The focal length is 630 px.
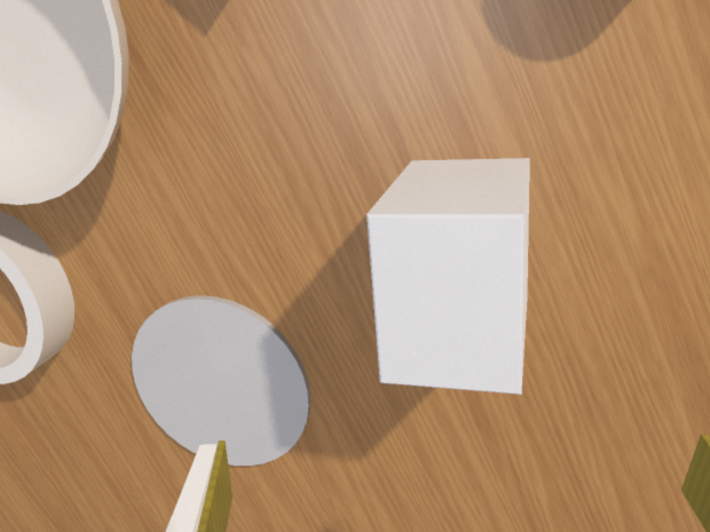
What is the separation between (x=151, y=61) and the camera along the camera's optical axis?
0.273 metres

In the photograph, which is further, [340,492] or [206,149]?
[340,492]

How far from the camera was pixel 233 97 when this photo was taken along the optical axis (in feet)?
0.883

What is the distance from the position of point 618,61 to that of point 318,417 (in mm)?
213

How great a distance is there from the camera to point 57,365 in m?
0.360

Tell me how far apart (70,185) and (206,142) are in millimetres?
60

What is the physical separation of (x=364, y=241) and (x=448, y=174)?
0.199 feet

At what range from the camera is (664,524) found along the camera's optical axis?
29.1 centimetres

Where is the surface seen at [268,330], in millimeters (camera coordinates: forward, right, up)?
(305, -42, -31)

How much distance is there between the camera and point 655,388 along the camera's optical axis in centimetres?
26.7

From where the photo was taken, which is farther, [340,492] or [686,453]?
[340,492]

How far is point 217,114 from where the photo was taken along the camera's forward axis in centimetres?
27.4

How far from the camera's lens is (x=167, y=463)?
366mm

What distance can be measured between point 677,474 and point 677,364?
5.6 centimetres

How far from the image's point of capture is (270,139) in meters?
0.272

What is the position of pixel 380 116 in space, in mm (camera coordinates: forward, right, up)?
(255, 10, 61)

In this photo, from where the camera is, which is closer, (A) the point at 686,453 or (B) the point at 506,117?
(B) the point at 506,117
